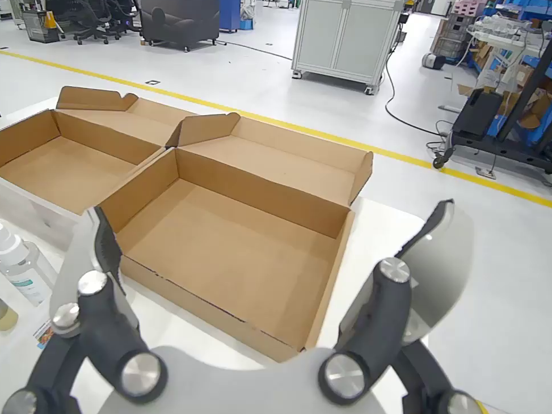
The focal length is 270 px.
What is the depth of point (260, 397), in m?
0.054
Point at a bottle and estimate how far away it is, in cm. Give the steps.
Pixel: (21, 261)
Edges: (3, 274), (35, 244)
Size in the image = √((35 - 3)² + (274 - 244)²) = 44 px
Real size ≈ 4.1 cm
Depth = focal length · real size / size in the image = 270 · 4.1 / 44 = 25.2 cm
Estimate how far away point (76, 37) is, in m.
3.511
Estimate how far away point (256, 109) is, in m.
2.219
